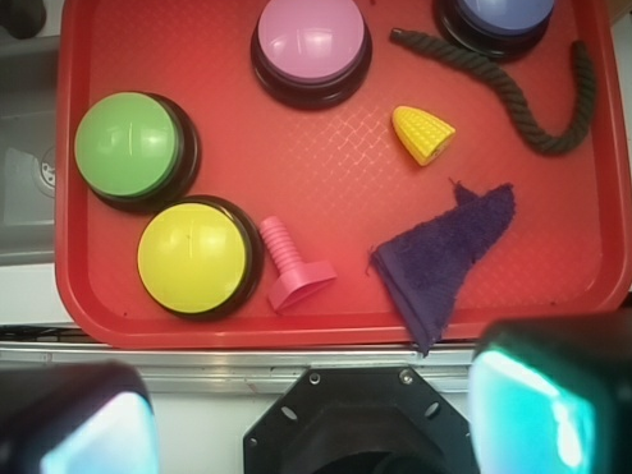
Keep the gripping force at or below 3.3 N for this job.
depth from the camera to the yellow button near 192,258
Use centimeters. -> 26.9 centimetres.
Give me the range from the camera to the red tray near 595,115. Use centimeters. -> 29.7 centimetres.
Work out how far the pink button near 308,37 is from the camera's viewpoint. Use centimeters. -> 27.1 centimetres.
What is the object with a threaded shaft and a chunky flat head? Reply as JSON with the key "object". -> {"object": "toy bolt"}
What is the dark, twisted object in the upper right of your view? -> It is a piece of dark rope.
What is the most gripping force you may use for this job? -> 3.3 N
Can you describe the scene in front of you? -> I'm looking down at a red tray holding several round, dome-topped buttons in different colours, along with a toy bolt, a toy corn cob, a piece of rope and a cloth. Part of a grey sink is visible to the left of the tray, and parts of my gripper show along the bottom of the view.
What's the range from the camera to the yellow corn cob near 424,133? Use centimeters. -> 27.2 centimetres.
